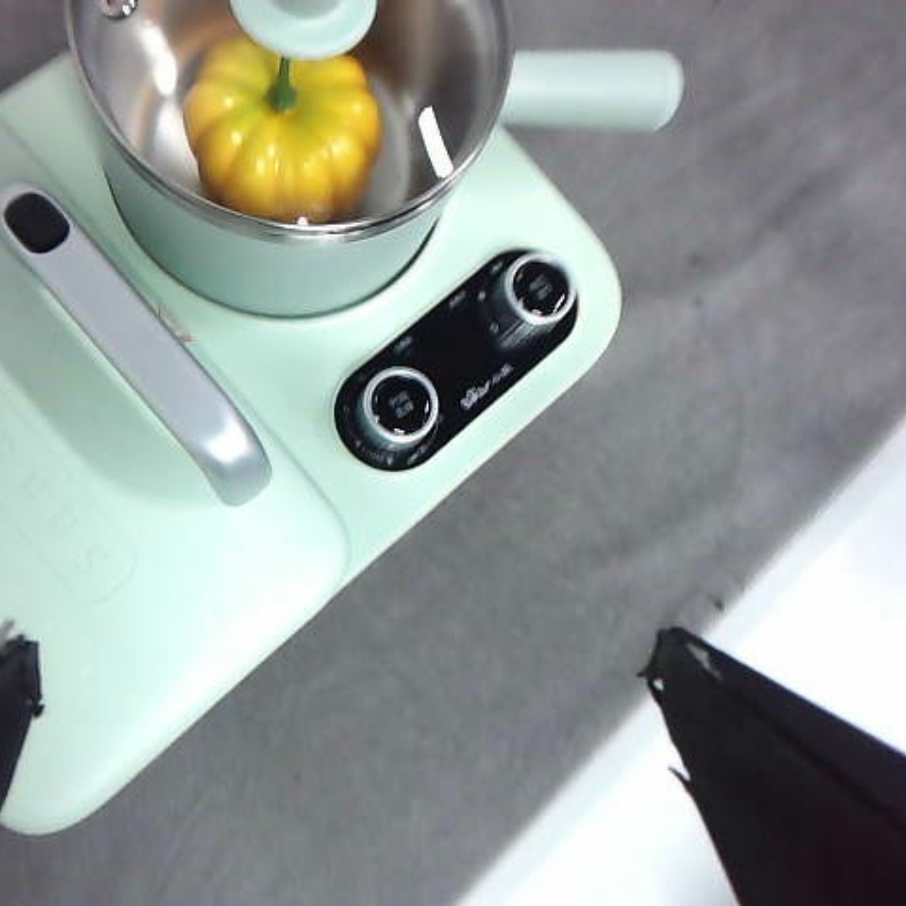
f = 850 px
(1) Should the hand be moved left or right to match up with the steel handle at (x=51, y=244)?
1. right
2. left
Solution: 2
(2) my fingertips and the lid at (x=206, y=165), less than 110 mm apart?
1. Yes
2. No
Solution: 2
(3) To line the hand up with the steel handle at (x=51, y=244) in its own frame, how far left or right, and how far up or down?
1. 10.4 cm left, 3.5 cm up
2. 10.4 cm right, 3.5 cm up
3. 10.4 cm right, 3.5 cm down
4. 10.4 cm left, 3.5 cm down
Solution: 1
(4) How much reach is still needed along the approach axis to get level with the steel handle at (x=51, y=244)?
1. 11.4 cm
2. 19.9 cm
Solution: 2
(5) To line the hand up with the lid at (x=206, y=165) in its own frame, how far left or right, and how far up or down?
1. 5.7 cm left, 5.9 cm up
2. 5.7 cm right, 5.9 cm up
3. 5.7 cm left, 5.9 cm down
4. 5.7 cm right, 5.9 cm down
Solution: 1
